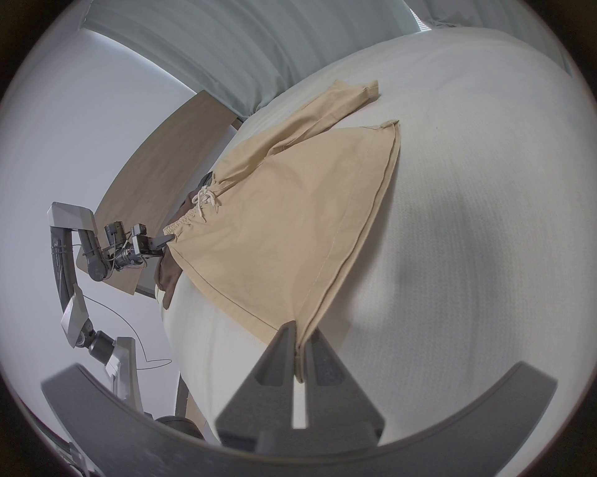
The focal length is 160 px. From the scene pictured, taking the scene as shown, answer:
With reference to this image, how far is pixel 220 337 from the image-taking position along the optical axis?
0.18 m

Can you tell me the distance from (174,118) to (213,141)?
13.47 inches

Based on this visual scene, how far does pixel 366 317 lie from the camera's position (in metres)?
0.10

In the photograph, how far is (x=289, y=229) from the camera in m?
0.17

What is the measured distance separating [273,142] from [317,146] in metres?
0.12

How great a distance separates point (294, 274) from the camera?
13.5cm

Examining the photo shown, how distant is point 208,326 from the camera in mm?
207

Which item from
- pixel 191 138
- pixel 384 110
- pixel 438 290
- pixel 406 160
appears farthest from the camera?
pixel 191 138

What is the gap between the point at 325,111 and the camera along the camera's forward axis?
0.689ft

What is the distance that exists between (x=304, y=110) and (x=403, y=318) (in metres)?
0.29

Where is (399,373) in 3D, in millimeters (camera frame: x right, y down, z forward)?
(60, 79, 67)

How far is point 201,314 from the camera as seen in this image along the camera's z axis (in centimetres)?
23.5

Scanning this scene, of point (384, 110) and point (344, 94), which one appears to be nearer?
point (384, 110)

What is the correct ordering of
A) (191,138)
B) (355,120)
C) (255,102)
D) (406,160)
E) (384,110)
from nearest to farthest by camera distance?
(406,160) → (384,110) → (355,120) → (191,138) → (255,102)

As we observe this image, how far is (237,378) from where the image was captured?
5.29 inches

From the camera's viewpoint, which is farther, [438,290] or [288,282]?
[288,282]

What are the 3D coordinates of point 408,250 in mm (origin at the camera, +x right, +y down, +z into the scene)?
(75, 8, 96)

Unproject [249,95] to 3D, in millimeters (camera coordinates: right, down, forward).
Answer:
(-372, -1095, 951)

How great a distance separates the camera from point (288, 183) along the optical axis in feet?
0.65

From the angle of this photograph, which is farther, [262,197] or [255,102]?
[255,102]

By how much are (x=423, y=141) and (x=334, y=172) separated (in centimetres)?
9.4

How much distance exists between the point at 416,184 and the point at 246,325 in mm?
183

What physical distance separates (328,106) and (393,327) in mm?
290
